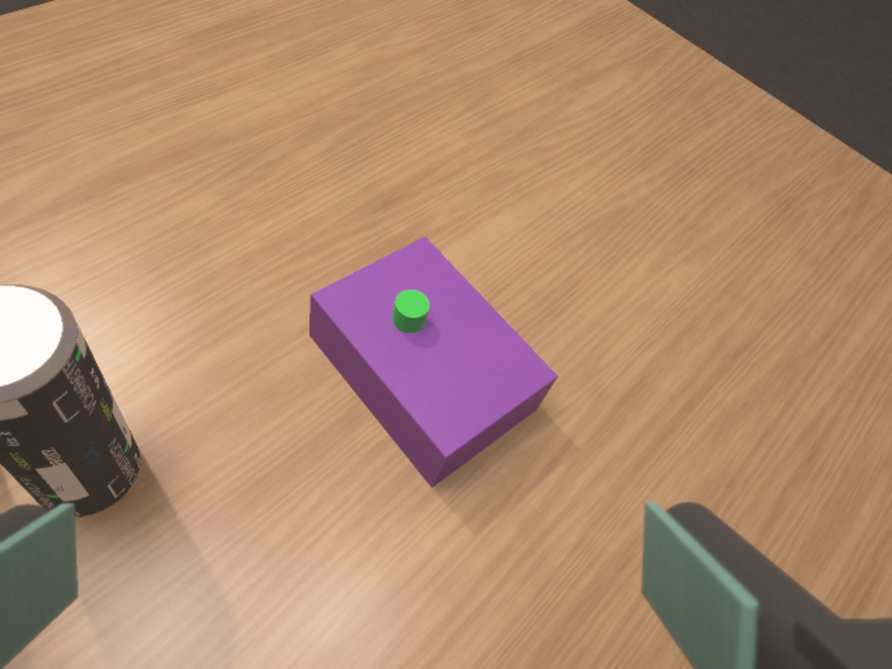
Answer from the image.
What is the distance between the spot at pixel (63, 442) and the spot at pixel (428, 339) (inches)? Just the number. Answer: 7.5
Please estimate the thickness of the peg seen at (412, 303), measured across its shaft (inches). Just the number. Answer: 0.8
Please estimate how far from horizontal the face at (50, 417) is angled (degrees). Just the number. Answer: 90
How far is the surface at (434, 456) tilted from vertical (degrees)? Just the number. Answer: 1
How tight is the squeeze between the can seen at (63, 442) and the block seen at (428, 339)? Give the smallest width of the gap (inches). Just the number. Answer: 4.7
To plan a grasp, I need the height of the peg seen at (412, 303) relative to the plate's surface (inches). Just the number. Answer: 0.6
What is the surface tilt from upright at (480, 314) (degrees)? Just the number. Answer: 90
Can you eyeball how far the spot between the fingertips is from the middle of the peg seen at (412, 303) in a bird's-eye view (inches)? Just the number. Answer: 7.6
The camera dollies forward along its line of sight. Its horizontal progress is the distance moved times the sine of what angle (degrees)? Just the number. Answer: 35
